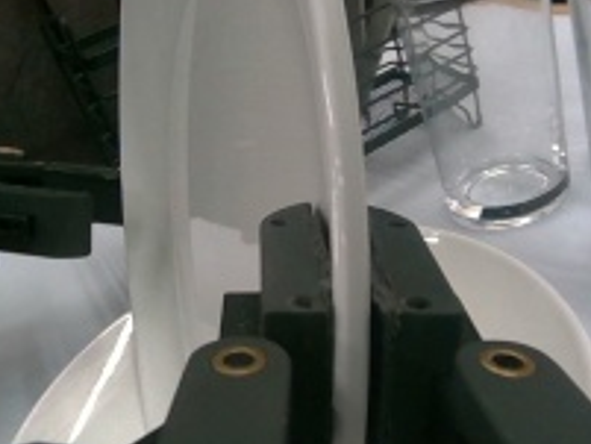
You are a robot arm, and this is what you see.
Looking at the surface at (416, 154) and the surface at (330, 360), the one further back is the surface at (416, 154).
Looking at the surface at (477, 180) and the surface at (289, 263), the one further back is the surface at (477, 180).
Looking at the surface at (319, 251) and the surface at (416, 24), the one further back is the surface at (416, 24).
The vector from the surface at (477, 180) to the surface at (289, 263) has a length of 207 mm.
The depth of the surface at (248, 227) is 180 mm.
